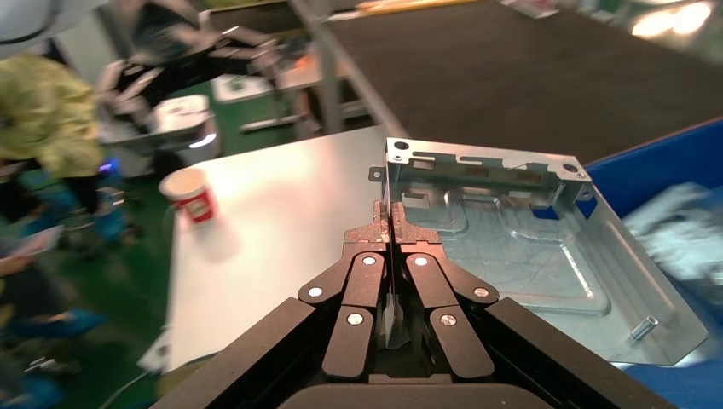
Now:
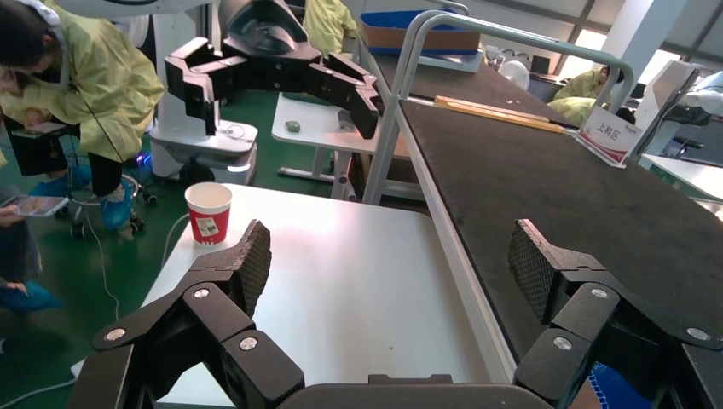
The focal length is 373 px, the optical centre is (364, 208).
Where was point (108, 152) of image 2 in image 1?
[77, 171]
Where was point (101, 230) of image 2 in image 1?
[105, 245]
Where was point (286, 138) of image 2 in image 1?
[232, 99]
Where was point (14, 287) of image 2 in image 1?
[56, 319]
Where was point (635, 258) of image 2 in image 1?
[565, 102]
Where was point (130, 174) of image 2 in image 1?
[104, 185]
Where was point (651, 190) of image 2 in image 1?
[579, 29]
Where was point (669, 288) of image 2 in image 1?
[595, 119]
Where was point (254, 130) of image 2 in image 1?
[202, 99]
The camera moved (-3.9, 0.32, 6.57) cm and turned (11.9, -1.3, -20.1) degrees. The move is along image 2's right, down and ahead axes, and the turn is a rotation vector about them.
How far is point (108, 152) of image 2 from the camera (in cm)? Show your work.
Same point in image 1: (77, 171)
Lens distortion: small
Corrected for the turn = (77, 171) rotated by (-11.9, 1.3, 20.1) degrees = (113, 156)
Disparity in x = 113 - 108 = 5 px, too small to triangulate
Depth by eye ≈ 136.2 cm
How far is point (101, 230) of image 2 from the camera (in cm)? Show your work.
Same point in image 1: (105, 245)
Lens distortion: small
Corrected for the turn = (105, 245) rotated by (-11.9, 1.3, 20.1) degrees = (103, 231)
Disparity in x = 103 - 101 = 2 px, too small to triangulate
Depth by eye ≈ 162.1 cm
